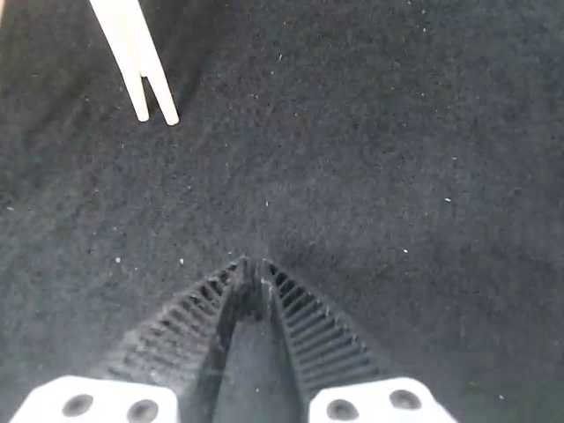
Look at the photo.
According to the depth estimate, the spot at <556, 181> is fourteen centimetres from the camera.
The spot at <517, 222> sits fourteen centimetres from the camera.
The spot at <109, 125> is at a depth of sixteen centimetres.
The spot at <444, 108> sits fifteen centimetres from the camera.
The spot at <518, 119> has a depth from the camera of fifteen centimetres.
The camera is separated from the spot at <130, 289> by fourteen centimetres.
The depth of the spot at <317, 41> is sixteen centimetres.
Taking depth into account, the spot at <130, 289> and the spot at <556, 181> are fifteen centimetres apart.
